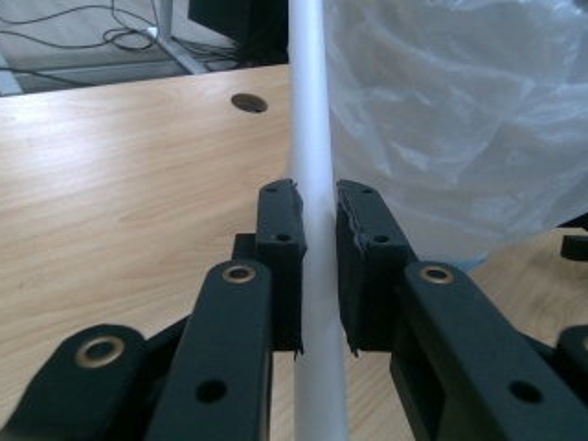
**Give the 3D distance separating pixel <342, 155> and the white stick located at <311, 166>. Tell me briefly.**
Straight line: 5.1 in.

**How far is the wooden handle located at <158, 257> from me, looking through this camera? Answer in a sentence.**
I don't see any wooden handle in this image.

